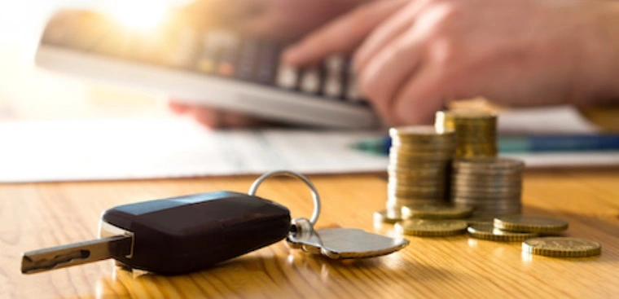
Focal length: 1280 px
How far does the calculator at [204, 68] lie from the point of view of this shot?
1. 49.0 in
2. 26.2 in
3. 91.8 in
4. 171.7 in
2
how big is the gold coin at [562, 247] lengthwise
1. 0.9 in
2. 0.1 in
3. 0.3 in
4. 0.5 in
1
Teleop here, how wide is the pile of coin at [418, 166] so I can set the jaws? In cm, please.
2.0 cm
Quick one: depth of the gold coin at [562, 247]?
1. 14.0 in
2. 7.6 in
1
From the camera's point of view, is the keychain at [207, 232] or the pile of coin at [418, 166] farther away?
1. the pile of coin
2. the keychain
1
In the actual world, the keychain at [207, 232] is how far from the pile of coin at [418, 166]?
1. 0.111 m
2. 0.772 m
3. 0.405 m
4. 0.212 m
1
